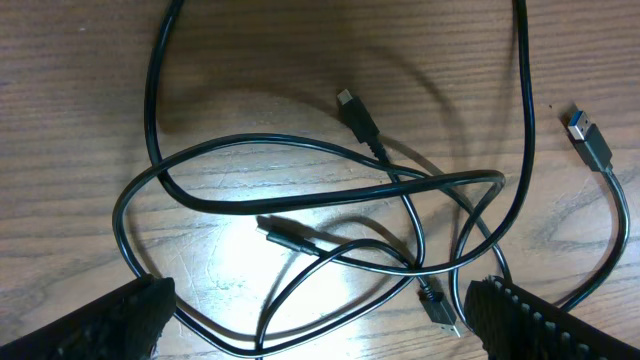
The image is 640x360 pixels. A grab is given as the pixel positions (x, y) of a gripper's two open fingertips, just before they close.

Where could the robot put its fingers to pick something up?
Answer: [[550, 173], [626, 116]]

